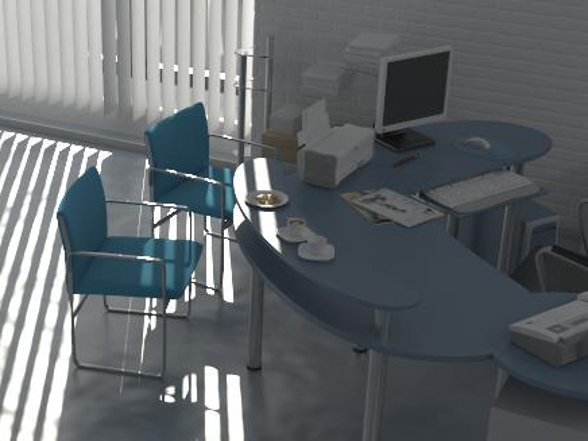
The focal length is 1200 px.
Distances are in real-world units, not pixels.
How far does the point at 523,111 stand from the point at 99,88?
260 cm

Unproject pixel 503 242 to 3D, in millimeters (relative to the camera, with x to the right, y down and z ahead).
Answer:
(924, 97, 5444)

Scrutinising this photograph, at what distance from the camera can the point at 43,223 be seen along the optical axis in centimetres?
618

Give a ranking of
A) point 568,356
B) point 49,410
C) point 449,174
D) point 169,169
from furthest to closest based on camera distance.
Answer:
point 169,169 → point 449,174 → point 49,410 → point 568,356

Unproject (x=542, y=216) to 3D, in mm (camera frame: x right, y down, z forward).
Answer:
(1104, -16, 5499)

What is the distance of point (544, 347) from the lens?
12.1 ft

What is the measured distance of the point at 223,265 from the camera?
18.2 feet

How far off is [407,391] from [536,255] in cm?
77

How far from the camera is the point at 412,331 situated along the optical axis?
383 cm

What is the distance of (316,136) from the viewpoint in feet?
16.2

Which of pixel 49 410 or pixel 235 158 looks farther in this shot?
pixel 235 158

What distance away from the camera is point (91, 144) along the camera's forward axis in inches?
284

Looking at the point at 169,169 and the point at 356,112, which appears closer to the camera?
the point at 169,169

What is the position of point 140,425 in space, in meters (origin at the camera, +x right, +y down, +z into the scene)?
(-0.59, 0.79, 4.58)

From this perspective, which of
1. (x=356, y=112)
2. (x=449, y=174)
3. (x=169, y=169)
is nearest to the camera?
(x=449, y=174)

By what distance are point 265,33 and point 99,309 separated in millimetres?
1989

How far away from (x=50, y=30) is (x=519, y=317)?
4.19m

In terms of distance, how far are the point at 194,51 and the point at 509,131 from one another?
2.10 meters

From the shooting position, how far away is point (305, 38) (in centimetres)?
649

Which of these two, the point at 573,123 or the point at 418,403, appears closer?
the point at 418,403

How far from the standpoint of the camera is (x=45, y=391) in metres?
4.75

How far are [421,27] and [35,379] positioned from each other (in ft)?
9.00

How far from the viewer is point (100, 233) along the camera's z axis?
5.10m
